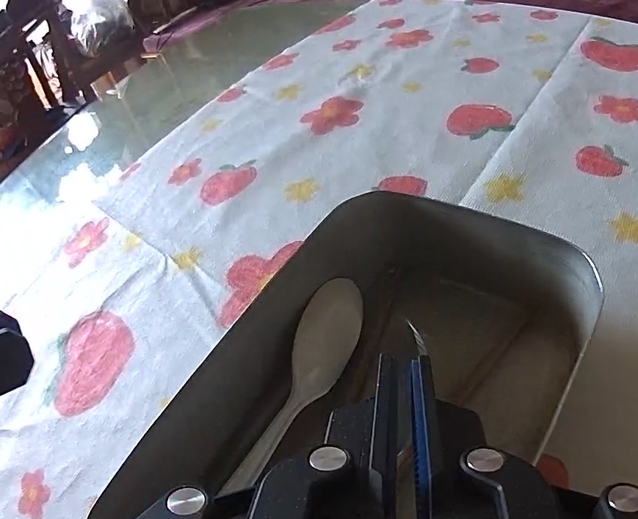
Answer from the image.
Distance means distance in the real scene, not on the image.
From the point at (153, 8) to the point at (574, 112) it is 157.9 centimetres.
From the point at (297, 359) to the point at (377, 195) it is 8.0 centimetres.
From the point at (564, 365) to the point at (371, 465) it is 13.1 centimetres.
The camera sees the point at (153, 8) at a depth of 138.6 centimetres.
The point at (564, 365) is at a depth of 17.2 centimetres.
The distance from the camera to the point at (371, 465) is 8.3 centimetres.
